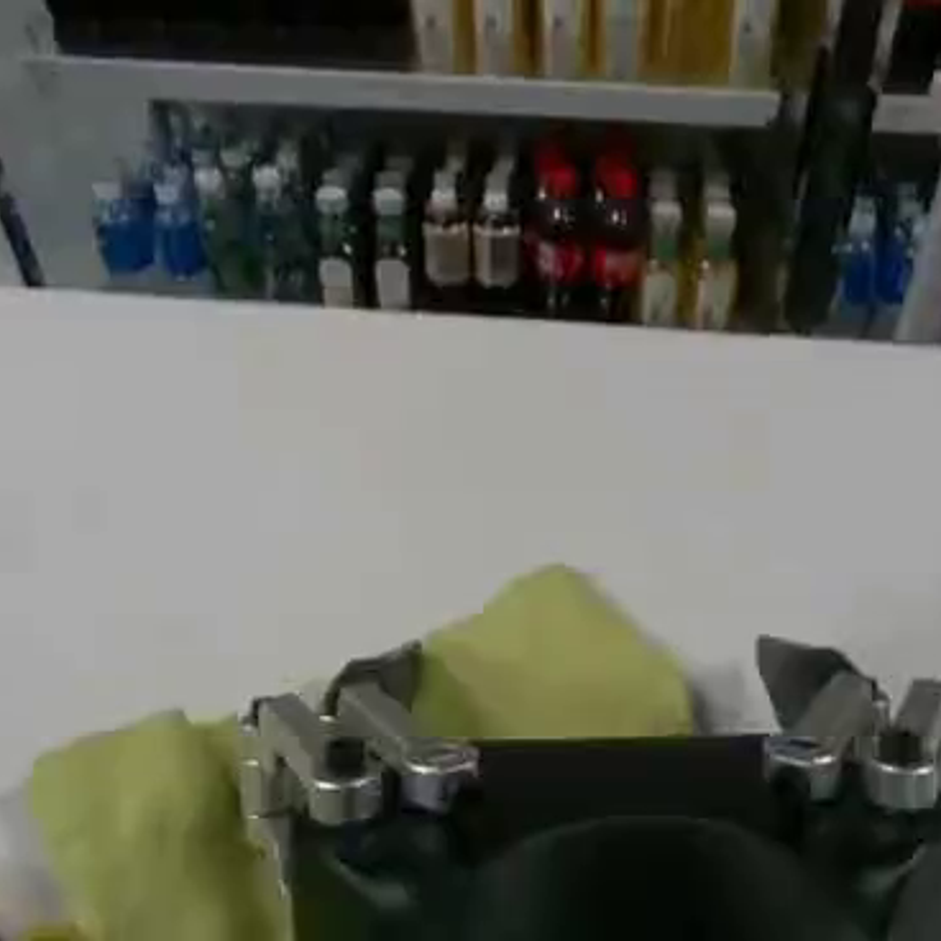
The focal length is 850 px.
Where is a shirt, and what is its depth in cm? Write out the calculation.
Position in the image: (545, 658)
Opposite edges: (423, 652), (671, 652)
Size in pixels = 671 - 423 = 248 px
True size ≈ 6.8 cm
Depth = focal length · true size / size in pixels = 850 · 6.8 / 248 = 23.3 cm
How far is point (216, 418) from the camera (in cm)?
31.4
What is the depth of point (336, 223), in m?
1.091
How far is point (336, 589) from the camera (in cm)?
24.9
